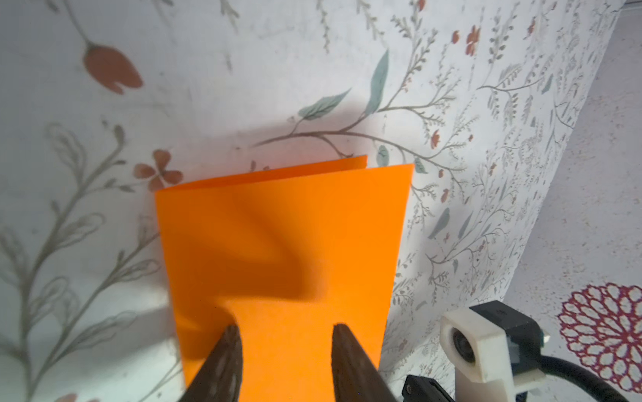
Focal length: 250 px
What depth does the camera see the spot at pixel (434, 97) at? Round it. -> 16 centimeters
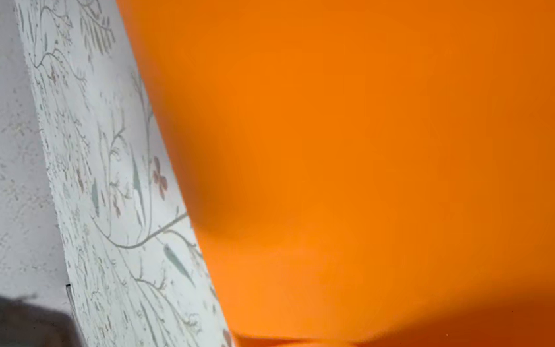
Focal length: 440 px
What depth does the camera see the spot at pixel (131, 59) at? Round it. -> 16 centimeters
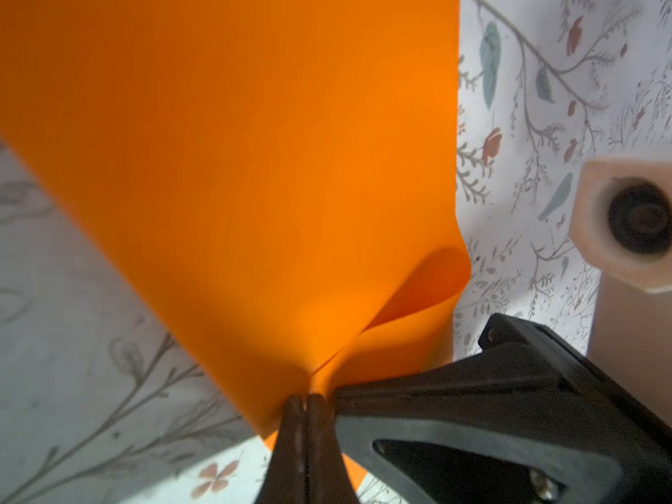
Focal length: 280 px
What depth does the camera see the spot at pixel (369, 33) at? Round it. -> 6 centimeters
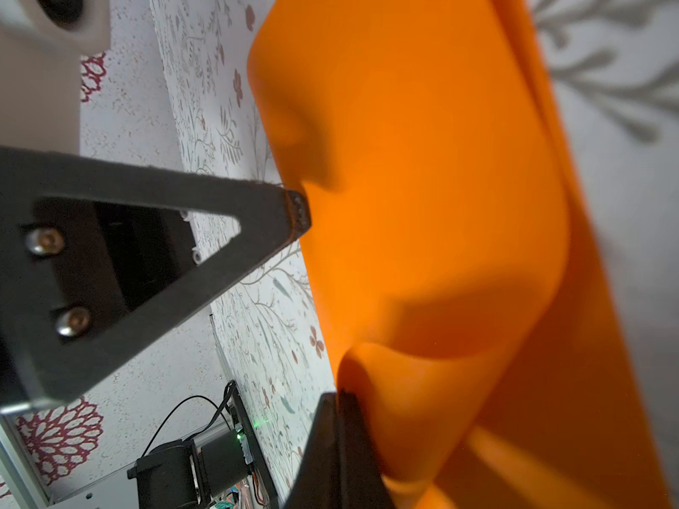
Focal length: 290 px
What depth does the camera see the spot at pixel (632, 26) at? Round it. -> 3 centimeters
